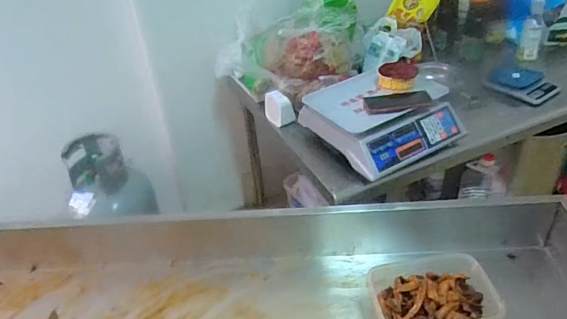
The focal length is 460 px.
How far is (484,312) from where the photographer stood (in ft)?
2.862

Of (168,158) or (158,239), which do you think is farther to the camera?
(168,158)

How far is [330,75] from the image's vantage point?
46.94 inches

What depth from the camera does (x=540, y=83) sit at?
122.1cm

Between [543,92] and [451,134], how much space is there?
0.360 meters

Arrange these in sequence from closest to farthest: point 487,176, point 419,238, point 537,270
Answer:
1. point 537,270
2. point 419,238
3. point 487,176

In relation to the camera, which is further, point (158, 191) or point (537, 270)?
point (158, 191)

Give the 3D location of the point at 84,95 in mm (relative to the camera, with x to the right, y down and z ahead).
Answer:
(-731, -234, 1703)

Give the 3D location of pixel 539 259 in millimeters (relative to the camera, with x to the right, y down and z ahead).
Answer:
(574, 224, 1037)

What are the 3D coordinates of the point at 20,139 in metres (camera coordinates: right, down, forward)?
(-0.906, -0.067, 1.593)

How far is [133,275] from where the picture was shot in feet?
3.598

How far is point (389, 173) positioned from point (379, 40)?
0.460m

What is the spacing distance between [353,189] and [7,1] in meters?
1.154

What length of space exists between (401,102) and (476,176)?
565 millimetres

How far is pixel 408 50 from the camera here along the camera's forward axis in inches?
53.83

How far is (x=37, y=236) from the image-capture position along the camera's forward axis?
1141 millimetres

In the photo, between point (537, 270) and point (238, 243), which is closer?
point (537, 270)

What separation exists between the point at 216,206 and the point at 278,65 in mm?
746

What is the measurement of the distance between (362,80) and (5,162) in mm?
1224

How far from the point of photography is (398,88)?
110.3 centimetres

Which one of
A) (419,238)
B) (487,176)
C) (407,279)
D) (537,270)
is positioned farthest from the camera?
(487,176)

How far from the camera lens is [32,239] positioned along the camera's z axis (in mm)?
1133

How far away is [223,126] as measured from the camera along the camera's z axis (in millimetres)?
1556
